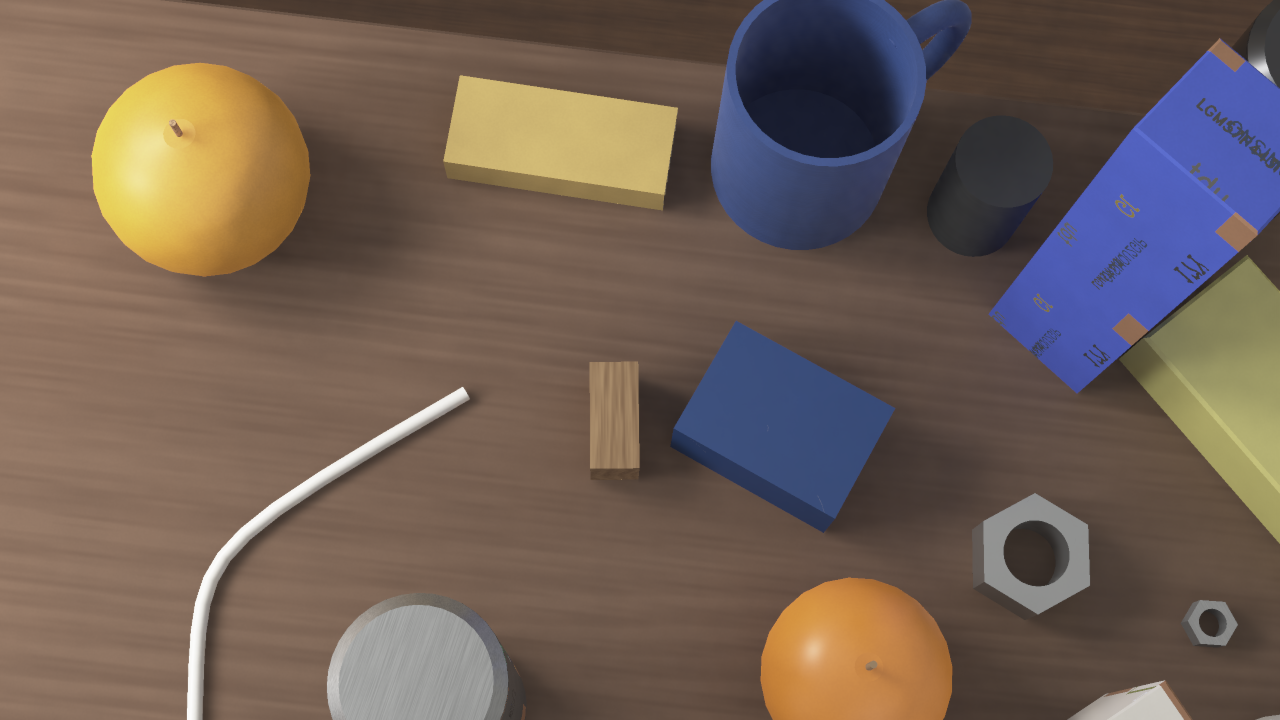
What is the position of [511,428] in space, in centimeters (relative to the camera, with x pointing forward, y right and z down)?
(66.2, -4.9, 2.6)

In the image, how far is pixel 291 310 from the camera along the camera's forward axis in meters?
0.67

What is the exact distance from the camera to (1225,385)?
636 mm

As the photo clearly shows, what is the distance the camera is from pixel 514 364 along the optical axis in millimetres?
668

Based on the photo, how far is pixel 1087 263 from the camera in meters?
0.58

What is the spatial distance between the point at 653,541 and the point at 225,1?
1.20 m

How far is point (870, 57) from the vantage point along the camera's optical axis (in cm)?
64.5

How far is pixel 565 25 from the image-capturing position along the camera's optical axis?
1699 millimetres

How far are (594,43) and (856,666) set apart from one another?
119.3 centimetres

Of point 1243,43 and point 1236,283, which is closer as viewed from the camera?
point 1243,43

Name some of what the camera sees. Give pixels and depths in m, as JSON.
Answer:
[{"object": "box", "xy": [1153, 220], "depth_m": 0.522}, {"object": "cylinder", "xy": [989, 185], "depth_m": 0.629}]

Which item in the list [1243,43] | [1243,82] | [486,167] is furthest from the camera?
[486,167]

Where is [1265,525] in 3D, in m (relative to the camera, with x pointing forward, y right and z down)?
(0.656, 0.236, 0.062)

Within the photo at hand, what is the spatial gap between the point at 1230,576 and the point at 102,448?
0.43 m

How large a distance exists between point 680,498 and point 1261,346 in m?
0.22

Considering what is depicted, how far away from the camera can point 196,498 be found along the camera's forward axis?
0.65m

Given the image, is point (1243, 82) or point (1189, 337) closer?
point (1243, 82)

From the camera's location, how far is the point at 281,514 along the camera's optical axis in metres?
0.65
